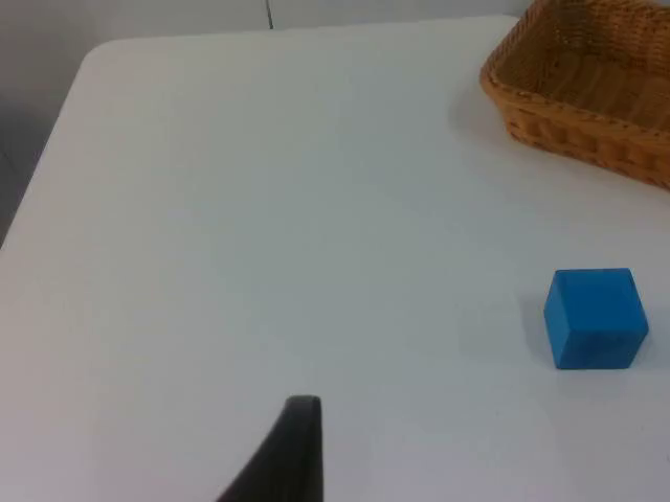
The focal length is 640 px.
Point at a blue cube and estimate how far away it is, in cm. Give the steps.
Position in the image: (595, 319)
Endpoints: (545, 320), (646, 318)
Size in the image = sqrt((646 - 545)^2 + (320 - 318)^2) = 101 px
True size ≈ 6.8 cm
Depth = focal length * true size / size in the image = 640 * 6.8 / 101 = 43.1 cm
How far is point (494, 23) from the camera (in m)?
0.73
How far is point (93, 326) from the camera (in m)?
0.49
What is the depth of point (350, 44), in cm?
71.8
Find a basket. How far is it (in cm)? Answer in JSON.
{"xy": [586, 115], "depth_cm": 51.3}
